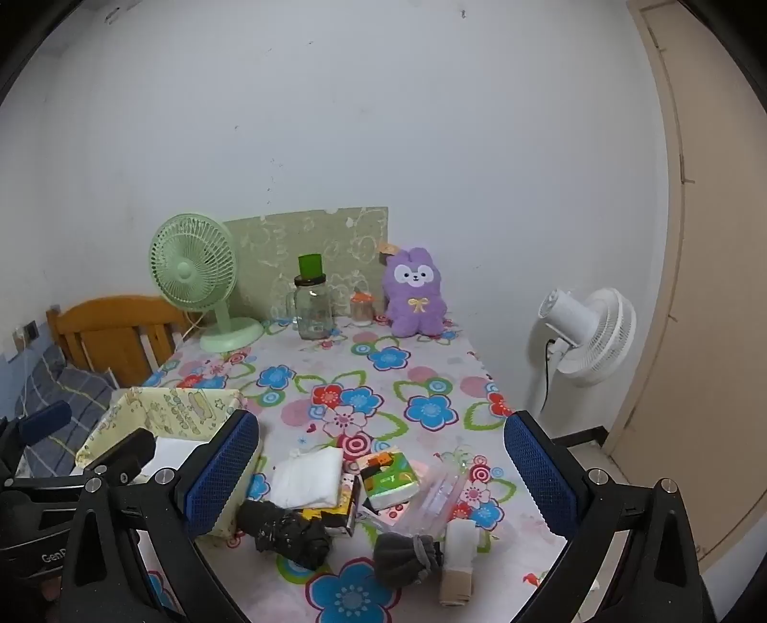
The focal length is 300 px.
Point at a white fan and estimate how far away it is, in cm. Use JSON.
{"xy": [598, 327], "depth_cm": 60.8}
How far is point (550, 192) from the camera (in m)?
0.669
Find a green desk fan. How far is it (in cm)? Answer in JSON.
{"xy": [192, 262], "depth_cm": 48.4}
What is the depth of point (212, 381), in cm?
50.3
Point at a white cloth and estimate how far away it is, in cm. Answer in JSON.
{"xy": [305, 481], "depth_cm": 26.6}
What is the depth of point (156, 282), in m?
0.506
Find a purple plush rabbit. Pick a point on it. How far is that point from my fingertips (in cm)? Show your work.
Where the fingertips would meet: at (383, 410), depth ≈ 12.9 cm
Purple plush rabbit: at (416, 308), depth ≈ 64.1 cm
Ahead = object depth - fingertip depth = 64.1 - 12.9 = 51.2 cm
Right of the fingertips ≈ 7.7 cm
Down from the fingertips ≈ -8.0 cm
Total distance = sqrt(ahead^2 + right^2 + down^2) = sqrt(51.2^2 + 7.7^2 + (-8.0)^2) = 52.4 cm
